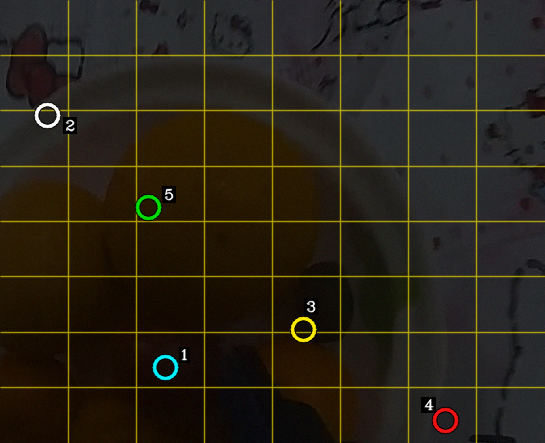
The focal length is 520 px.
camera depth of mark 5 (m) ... 0.14
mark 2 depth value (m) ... 0.19
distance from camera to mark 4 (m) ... 0.14
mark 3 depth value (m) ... 0.15
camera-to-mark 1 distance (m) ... 0.14
